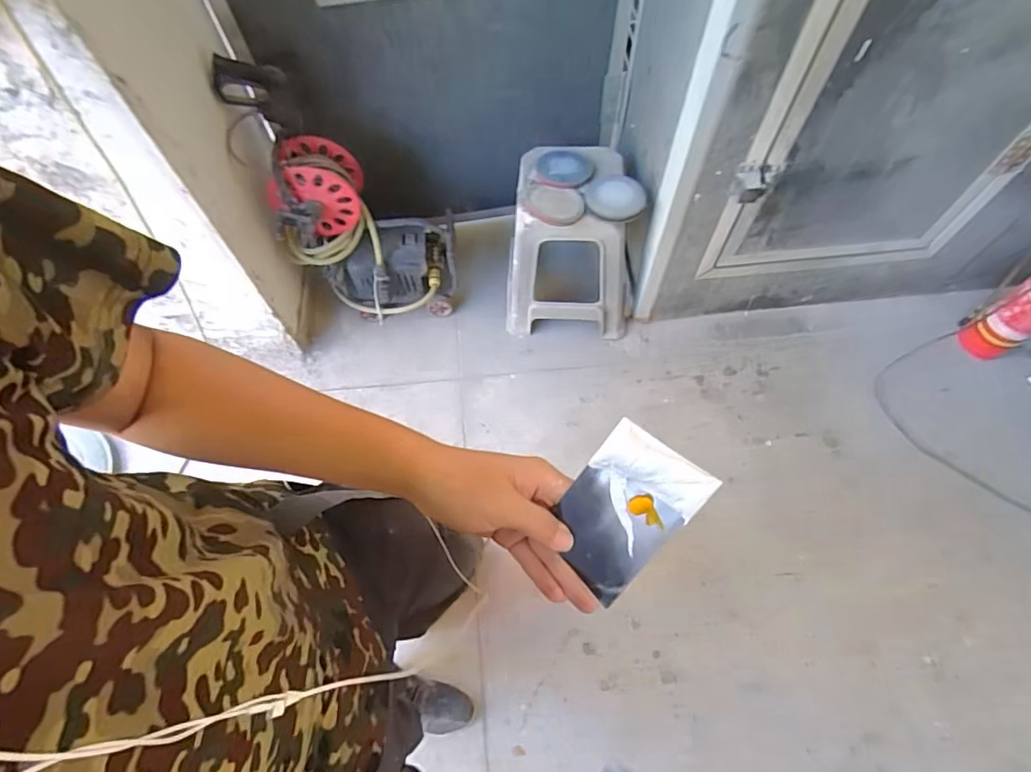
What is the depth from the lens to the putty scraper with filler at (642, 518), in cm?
35.7
